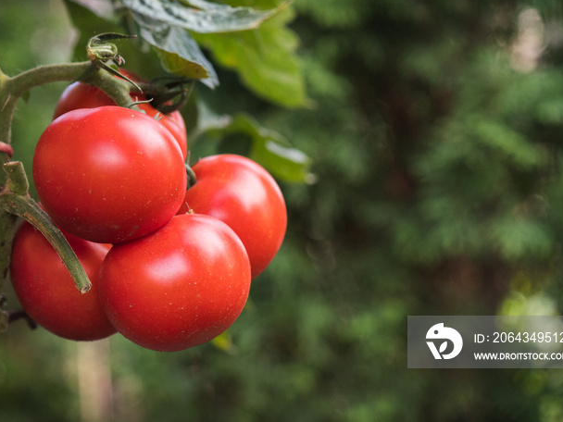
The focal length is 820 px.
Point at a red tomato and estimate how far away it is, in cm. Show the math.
Pixel: (177, 284)
Edge pixels: (106, 312), (245, 254)
Span in pixels = sqrt((245 - 106)**2 + (312 - 254)**2) = 151 px
True span ~ 6.4 cm
Distance from the camera = focal length * true span / span in pixels = 820 * 6.4 / 151 = 34.8 cm
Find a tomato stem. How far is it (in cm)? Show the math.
Pixel: (39, 220)
Edge pixels: (3, 167), (89, 290)
Span in pixels = sqrt((89 - 3)**2 + (290 - 167)**2) = 150 px
True span ~ 6.2 cm
Distance from the camera = focal length * true span / span in pixels = 820 * 6.2 / 150 = 33.9 cm
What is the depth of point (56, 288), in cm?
36.1
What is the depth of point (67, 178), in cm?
33.3
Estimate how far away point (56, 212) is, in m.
0.340
